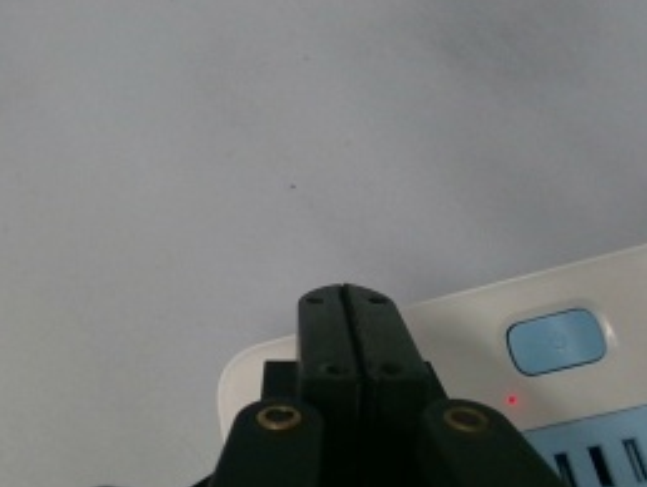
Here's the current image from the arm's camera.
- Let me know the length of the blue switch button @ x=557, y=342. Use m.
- I make the blue switch button @ x=557, y=342 about 0.018 m.
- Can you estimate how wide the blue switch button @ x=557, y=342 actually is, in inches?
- Approximately 0.4 in.
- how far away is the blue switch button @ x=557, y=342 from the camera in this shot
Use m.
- I'd estimate 0.111 m.
